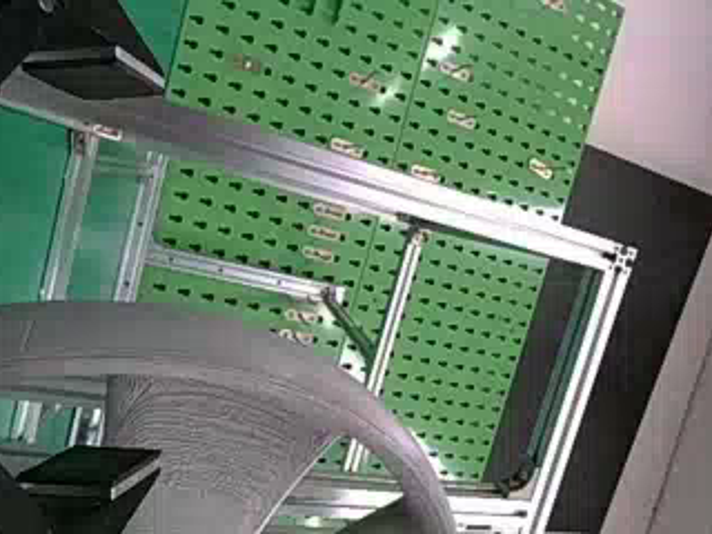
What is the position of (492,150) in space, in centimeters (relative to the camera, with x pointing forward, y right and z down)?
(117.8, 34.4, -29.2)

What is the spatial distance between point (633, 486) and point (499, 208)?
176.9 centimetres

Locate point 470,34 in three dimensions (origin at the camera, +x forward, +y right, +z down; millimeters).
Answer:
(1119, 273, -551)

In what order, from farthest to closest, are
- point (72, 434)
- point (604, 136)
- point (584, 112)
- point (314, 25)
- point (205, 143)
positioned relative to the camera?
point (604, 136) → point (584, 112) → point (314, 25) → point (72, 434) → point (205, 143)

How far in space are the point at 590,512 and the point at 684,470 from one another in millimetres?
384

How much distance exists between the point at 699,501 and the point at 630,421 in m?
0.381

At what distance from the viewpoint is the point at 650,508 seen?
5.361ft

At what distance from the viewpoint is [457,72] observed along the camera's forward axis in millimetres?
1125

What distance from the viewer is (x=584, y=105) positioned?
1218 mm

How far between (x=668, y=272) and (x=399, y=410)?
98.2 centimetres

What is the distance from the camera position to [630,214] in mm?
1381

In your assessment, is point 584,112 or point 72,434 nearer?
point 72,434

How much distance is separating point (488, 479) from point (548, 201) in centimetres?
83.3

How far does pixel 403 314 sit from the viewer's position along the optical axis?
119.9 cm

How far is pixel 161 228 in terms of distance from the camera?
103.2cm

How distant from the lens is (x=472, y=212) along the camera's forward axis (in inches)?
11.15

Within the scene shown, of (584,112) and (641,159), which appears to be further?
(641,159)

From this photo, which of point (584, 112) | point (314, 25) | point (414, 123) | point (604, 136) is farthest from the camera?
point (604, 136)

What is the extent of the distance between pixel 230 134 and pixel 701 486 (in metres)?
1.972

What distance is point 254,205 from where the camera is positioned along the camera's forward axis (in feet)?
3.505

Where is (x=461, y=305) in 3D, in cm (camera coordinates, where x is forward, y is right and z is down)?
(122.7, 27.6, 10.1)

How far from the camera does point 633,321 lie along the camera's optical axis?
1.456 m

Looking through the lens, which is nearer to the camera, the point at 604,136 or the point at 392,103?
the point at 392,103
